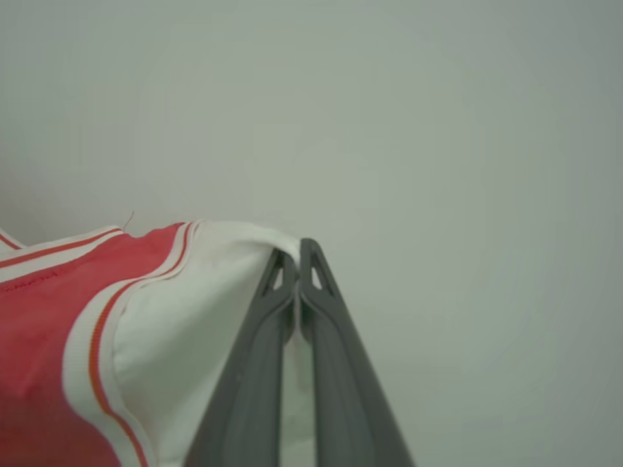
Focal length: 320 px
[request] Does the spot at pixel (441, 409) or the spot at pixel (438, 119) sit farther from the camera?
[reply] spot at pixel (441, 409)
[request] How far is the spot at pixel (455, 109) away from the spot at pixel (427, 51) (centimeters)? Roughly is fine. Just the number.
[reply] 5
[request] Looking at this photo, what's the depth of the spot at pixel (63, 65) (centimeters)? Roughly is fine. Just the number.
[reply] 27
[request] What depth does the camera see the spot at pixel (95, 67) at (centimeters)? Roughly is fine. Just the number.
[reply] 27
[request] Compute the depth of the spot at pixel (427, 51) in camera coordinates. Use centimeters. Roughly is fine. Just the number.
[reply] 26
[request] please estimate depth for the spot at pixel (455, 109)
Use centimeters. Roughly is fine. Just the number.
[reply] 27
